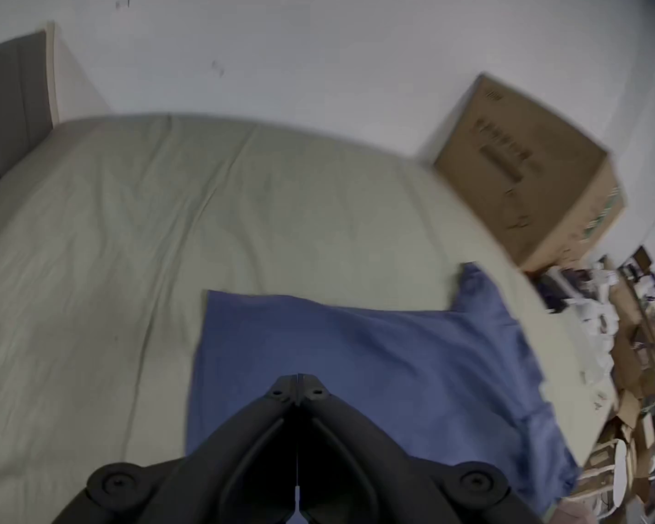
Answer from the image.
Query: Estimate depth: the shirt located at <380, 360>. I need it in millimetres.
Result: Roughly 309 millimetres.
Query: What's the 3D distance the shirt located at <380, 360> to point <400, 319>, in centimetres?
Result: Roughly 7.7 centimetres.
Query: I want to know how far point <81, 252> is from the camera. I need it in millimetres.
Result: Roughly 250 millimetres.
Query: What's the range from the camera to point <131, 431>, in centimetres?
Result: Roughly 16.1 centimetres.
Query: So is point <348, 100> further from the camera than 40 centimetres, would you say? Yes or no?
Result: Yes.
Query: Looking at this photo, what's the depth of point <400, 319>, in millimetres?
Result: Roughly 363 millimetres.
